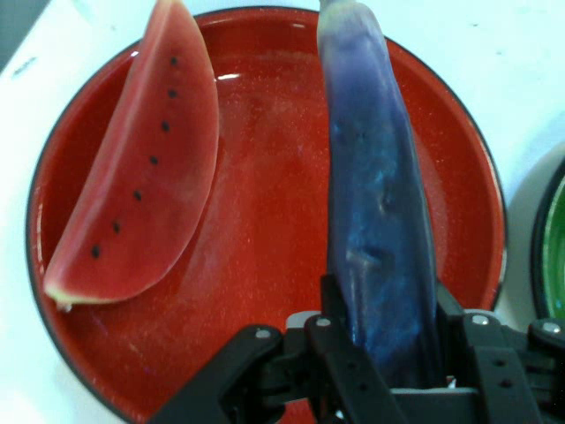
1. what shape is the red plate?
The red plate is round.
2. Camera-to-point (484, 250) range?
27.7 centimetres.
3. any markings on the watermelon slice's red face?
a row of small black seed spots
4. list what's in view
A watermelon slice, an eggplant, a red plate, part of a green dish with a dark rim, a white surface and the black gripper.
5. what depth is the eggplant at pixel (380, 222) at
15.8 centimetres.
